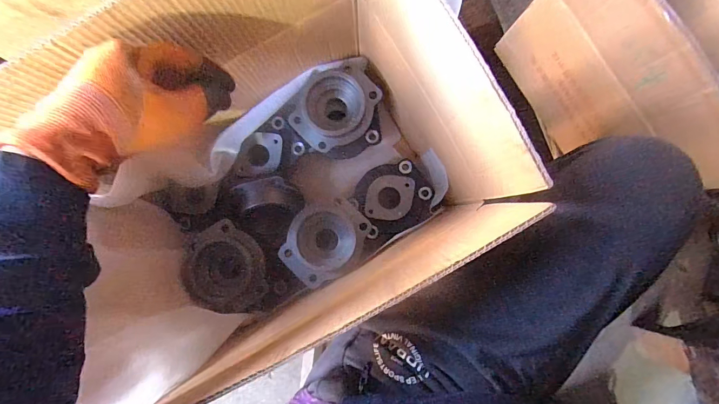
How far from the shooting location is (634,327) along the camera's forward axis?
2.557ft

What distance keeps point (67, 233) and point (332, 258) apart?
0.302 meters

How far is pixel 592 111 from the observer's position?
1.713 ft

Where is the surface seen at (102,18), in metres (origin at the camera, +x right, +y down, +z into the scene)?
(-0.184, -0.132, 0.260)

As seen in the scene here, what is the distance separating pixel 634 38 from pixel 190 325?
590 mm

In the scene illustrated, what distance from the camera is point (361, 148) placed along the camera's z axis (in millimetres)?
551

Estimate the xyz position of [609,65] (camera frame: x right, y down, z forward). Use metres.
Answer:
(0.313, -0.171, 0.455)

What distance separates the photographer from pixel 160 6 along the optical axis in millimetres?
277

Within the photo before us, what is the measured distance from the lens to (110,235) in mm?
429

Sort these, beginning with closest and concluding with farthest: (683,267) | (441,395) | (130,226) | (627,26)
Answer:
(441,395) < (627,26) < (130,226) < (683,267)

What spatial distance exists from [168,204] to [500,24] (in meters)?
0.639

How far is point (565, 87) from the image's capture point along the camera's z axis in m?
0.537

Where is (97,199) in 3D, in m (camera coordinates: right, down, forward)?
(-0.268, -0.002, 0.372)

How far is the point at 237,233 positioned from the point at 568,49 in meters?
0.526

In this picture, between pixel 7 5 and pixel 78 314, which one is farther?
pixel 7 5

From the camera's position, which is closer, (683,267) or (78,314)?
(78,314)

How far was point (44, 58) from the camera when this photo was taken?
264 millimetres

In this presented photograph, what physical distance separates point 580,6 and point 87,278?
1.905ft

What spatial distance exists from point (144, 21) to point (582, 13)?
482 millimetres

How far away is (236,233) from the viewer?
51.3cm

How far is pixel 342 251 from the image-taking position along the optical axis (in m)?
0.494

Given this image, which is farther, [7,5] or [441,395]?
[7,5]

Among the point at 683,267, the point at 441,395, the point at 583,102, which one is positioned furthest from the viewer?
the point at 683,267
